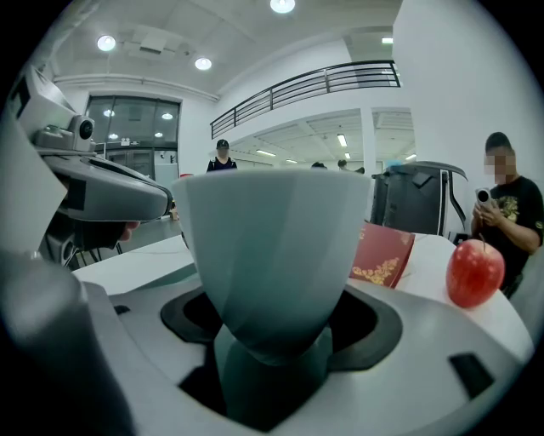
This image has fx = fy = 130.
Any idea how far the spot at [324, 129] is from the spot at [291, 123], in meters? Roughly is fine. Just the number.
1.21

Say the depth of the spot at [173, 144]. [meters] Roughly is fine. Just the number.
3.95

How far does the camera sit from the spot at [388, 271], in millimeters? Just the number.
98

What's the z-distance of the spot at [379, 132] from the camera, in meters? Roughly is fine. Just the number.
2.70

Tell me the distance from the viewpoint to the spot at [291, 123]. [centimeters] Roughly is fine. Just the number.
277

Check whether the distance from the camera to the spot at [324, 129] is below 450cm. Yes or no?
yes

